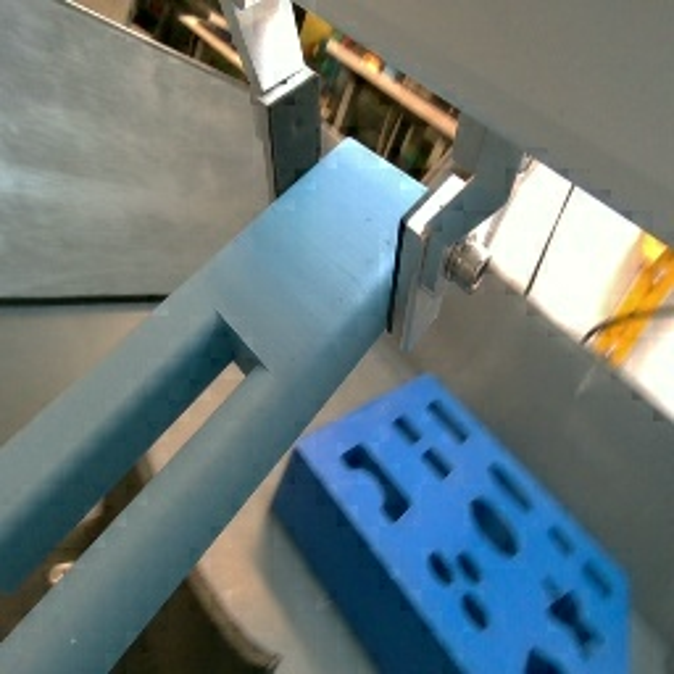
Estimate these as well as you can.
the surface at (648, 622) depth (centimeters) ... 41.9
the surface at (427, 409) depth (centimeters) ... 40.2
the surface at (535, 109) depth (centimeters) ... 10.1
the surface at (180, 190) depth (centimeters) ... 43.3
